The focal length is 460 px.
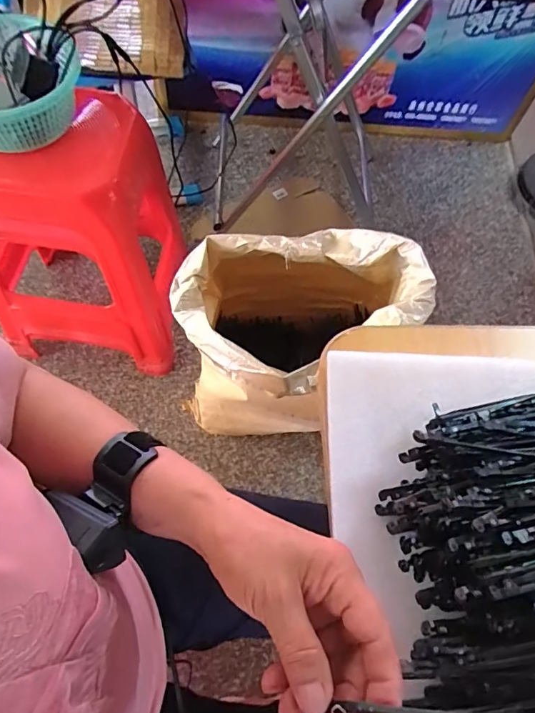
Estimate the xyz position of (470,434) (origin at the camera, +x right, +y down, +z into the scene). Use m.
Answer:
(0.144, 0.057, 0.332)

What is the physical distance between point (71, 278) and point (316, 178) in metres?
0.813

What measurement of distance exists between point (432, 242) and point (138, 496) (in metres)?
1.360

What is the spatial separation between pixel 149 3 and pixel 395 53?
679mm

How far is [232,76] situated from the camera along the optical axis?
153.8cm

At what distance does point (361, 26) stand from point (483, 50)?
14.43 inches

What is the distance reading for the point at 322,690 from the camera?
8.54 inches

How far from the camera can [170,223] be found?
1.108 m

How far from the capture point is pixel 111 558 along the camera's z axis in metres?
0.279

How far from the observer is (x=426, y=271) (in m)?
0.707

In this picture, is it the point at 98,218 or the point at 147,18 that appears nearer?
the point at 98,218

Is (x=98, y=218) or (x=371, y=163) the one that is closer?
(x=98, y=218)

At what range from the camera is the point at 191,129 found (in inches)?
59.34

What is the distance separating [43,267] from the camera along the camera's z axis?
1.287 metres

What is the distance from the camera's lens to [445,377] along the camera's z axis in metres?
0.395

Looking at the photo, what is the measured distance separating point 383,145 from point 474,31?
0.352m

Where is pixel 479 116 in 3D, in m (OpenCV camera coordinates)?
(0.673, -0.757, 1.569)

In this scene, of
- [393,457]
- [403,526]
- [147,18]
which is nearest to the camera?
[403,526]

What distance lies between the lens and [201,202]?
4.616ft

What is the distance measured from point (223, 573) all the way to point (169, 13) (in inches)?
52.77

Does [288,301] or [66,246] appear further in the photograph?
[288,301]

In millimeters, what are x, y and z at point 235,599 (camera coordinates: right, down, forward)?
(-18, 134, 242)

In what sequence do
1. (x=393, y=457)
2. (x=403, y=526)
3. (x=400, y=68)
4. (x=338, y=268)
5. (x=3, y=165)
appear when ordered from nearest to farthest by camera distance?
(x=403, y=526)
(x=393, y=457)
(x=3, y=165)
(x=338, y=268)
(x=400, y=68)
